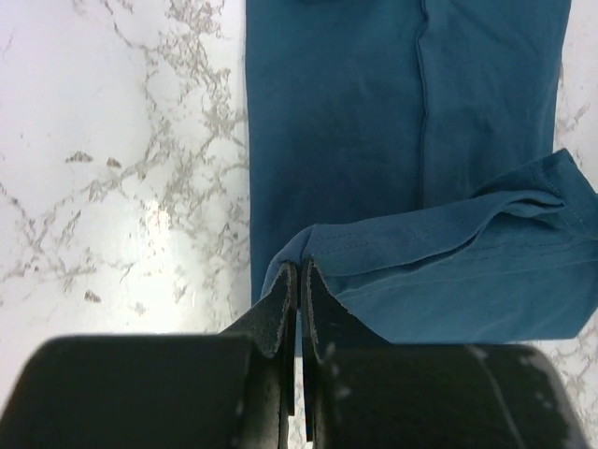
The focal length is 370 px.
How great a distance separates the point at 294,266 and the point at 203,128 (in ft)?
0.478

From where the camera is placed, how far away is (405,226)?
16.4 centimetres

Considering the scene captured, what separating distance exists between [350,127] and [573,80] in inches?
7.52

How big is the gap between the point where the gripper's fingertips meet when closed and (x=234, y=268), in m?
0.119

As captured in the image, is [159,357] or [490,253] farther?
[490,253]

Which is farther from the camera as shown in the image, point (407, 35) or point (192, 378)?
point (407, 35)

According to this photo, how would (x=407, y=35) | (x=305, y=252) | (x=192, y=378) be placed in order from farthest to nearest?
(x=407, y=35) → (x=305, y=252) → (x=192, y=378)

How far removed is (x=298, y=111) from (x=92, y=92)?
13.2cm

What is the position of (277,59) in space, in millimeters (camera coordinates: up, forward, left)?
(110, 241, 18)

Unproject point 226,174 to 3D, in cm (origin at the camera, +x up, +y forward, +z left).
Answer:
(3.5, 25.0, 5.3)

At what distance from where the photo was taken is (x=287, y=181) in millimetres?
252

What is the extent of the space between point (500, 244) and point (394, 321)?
77 millimetres

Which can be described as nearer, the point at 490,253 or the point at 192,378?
the point at 192,378

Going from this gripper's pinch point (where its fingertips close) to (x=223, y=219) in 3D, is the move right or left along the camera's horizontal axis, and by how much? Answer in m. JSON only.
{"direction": "left", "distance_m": 0.054}

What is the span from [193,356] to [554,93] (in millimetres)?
342

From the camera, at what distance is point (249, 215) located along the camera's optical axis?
256 millimetres

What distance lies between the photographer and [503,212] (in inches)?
7.22

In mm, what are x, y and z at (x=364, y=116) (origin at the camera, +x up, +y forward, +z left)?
(77, 256, -42)

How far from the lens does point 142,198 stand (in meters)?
0.242

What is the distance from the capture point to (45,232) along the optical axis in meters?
0.234

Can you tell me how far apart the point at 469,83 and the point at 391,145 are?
73mm

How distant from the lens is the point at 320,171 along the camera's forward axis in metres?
0.256

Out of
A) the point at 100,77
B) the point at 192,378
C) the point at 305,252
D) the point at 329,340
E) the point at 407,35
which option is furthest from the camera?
the point at 407,35

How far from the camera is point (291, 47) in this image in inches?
9.52

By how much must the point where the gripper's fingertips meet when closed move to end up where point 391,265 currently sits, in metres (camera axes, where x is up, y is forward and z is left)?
(0.001, 0.014, -0.041)

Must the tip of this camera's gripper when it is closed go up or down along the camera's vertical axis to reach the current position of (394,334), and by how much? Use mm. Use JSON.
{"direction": "down", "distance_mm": 51}

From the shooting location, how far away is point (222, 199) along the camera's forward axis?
0.252 metres
